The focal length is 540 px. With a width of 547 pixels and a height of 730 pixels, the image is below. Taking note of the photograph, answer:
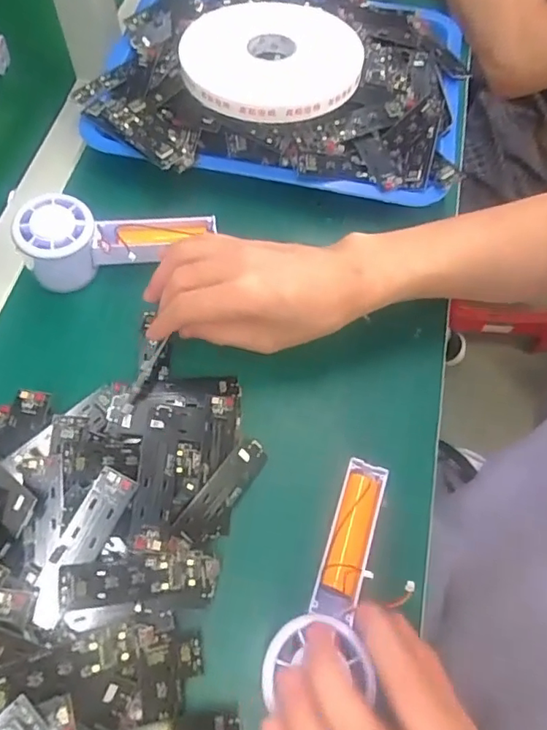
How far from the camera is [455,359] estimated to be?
1.145 m

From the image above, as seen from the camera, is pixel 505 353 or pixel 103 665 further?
pixel 505 353

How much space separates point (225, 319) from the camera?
1.150ft

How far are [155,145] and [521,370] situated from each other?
37.28 inches

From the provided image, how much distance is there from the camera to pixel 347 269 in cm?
36.4

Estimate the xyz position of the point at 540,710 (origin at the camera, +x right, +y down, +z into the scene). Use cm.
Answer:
(14.9, 19.1, 33.2)

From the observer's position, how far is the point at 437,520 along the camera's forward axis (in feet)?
1.609

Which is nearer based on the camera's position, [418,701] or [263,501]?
[418,701]

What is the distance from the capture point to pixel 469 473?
1.766ft

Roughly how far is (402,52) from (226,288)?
0.348 metres

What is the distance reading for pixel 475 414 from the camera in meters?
1.193

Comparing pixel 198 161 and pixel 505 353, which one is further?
pixel 505 353

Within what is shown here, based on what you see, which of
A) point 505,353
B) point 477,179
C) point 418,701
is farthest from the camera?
point 505,353

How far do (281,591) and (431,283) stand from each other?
256mm

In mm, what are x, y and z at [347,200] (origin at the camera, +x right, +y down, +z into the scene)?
(63, -142, 452)

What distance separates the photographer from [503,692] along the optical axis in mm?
356

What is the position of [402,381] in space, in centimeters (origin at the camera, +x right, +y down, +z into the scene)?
(10.3, 1.1, 44.4)

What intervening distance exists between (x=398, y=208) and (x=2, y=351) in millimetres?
343

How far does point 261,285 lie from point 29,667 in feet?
0.786

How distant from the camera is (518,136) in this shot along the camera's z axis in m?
0.776

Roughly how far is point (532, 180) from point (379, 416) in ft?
1.749

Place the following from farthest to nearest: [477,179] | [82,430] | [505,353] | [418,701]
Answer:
[505,353] → [477,179] → [82,430] → [418,701]

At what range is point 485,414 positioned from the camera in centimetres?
118.7
